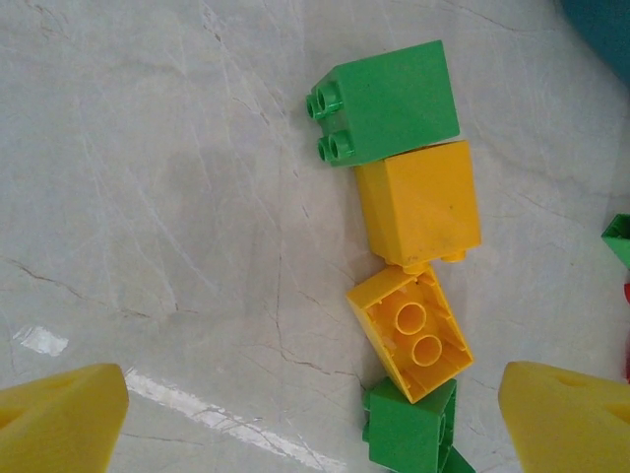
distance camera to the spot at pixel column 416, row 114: 12.6 cm
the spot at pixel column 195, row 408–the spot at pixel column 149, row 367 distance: 2.6 cm
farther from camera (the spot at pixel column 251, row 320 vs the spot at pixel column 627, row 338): The spot at pixel column 627, row 338
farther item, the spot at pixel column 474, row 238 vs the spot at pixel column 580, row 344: The spot at pixel column 580, row 344
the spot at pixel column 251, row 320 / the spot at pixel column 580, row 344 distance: 17.1 cm
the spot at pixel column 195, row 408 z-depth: 15.6 cm
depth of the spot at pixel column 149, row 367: 14.9 cm
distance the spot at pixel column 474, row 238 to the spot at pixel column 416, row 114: 4.9 cm
